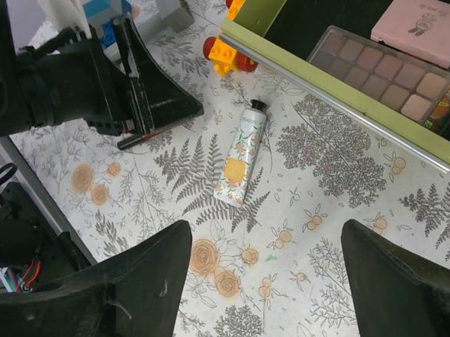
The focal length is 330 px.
Suppose the picture is drawn on a screen starting at its bottom row. Which shows up first, the eyeshadow palette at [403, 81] or the pink compact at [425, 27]?
Answer:
The eyeshadow palette
Suppose the image is mirrored top-to-bottom; is the eyeshadow palette then positioned lower in it than the pink compact?
Answer:
No
In the picture, is moving to the pink compact from the centre a move away from or towards the right edge?
Answer:
Towards
